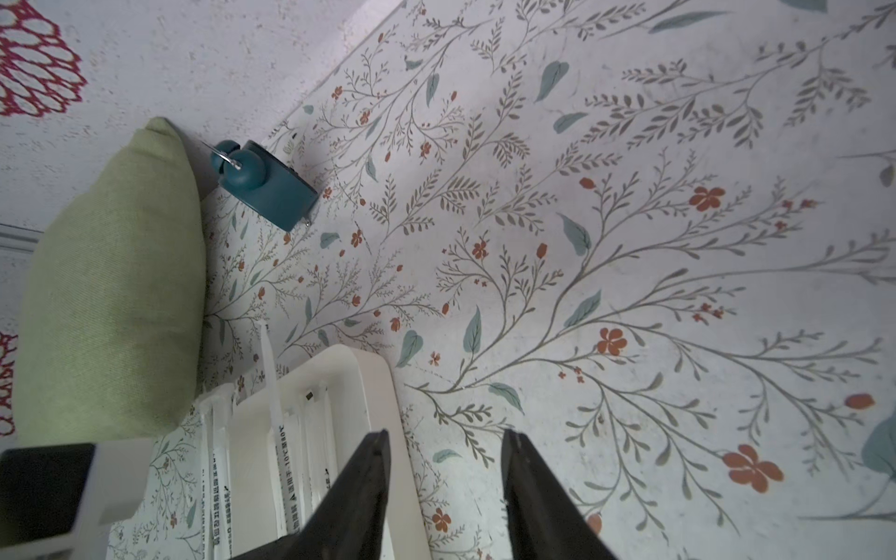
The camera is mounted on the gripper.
How far off is the floral cloth near [598, 240] from the hand's fingertips? The straight-line distance between the gripper tips and the floral cloth near [598, 240] is 161 mm.
